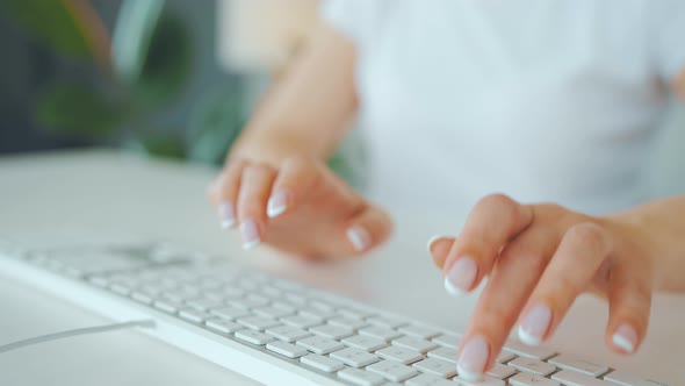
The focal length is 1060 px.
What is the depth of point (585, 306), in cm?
38.1
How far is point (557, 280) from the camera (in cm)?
27.7
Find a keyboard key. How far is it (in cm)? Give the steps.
Pixel: (578, 365)
Endpoints: (549, 359), (606, 371)
Span in the image = sqrt((606 - 549)**2 + (371 - 359)**2) = 58 px
Actual span ~ 1.6 cm
Distance = focal length * actual span / span in the image = 1060 * 1.6 / 58 = 29.2 cm
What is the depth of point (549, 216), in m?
0.31
